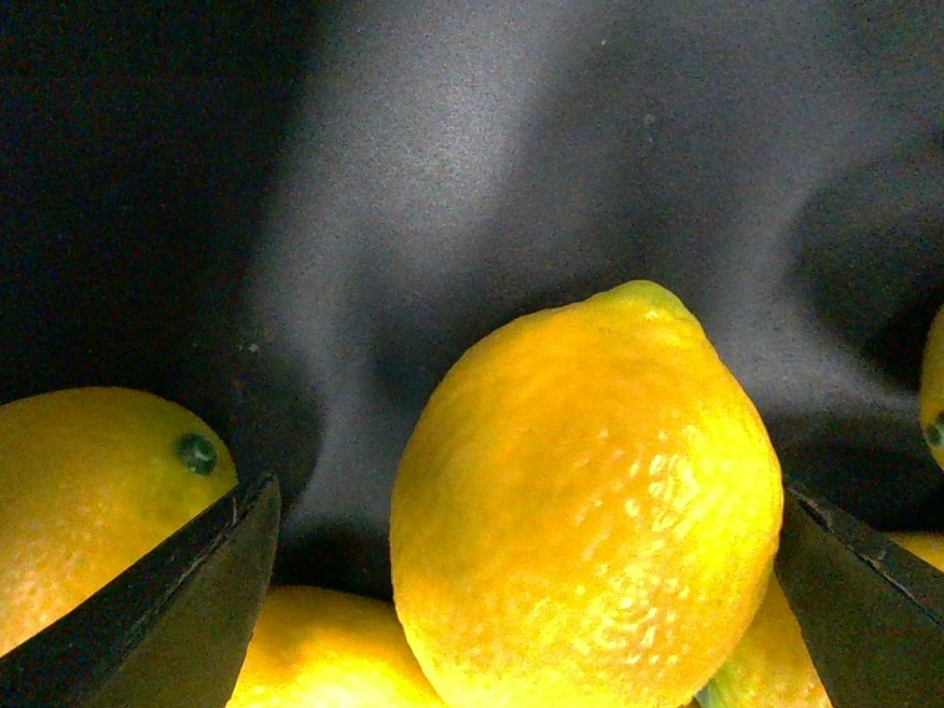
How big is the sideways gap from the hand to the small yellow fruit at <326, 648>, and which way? 3.9 cm left
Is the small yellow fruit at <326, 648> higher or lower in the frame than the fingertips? Lower
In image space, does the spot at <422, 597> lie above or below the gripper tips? Below
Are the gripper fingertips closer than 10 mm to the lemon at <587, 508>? No
